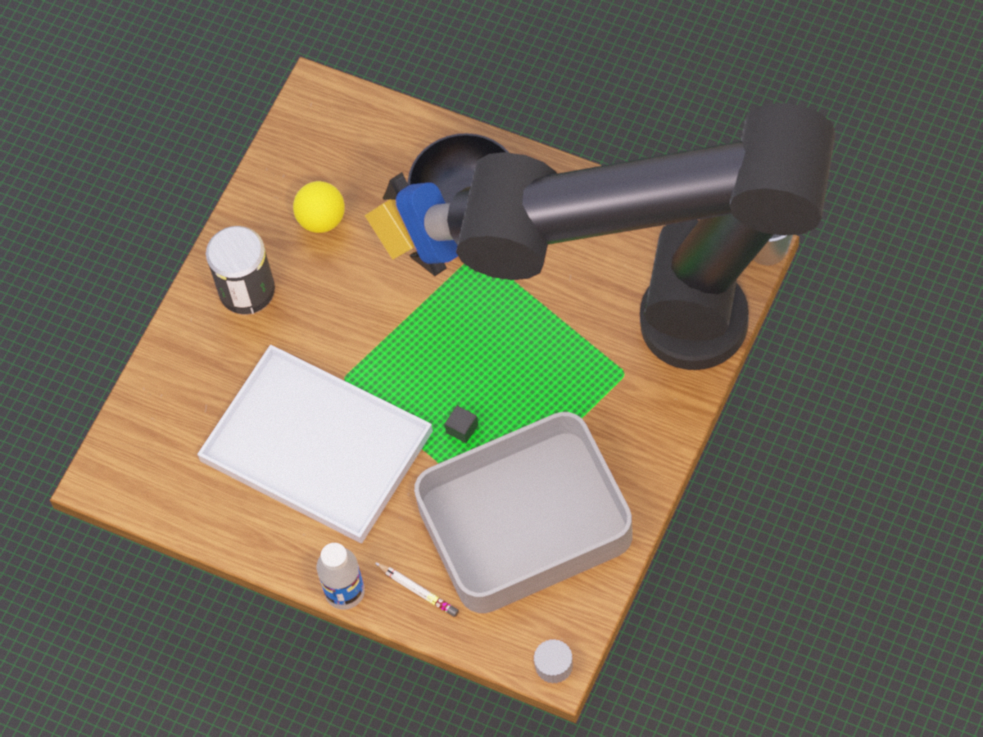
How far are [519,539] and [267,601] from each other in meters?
1.073

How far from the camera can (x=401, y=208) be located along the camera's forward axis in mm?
3559

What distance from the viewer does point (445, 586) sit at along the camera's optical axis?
3.572 meters

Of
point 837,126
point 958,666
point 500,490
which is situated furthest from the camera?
point 837,126

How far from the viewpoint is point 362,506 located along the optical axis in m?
3.624

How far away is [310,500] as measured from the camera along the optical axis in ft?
11.919

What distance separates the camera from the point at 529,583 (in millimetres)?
3527

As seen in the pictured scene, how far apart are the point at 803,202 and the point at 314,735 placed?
5.079ft

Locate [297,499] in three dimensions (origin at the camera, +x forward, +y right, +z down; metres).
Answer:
(3.634, -0.242, 0.164)

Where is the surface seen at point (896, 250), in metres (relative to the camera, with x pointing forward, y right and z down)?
(4.778, 0.664, -0.193)

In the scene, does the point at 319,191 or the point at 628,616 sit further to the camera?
the point at 628,616

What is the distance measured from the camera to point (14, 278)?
4871 millimetres

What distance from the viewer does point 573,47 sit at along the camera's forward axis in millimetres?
4998

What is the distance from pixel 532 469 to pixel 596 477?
3.17 inches

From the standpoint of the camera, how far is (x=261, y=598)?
15.031 feet

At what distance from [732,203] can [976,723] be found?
1.400 meters

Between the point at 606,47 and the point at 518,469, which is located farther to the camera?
the point at 606,47
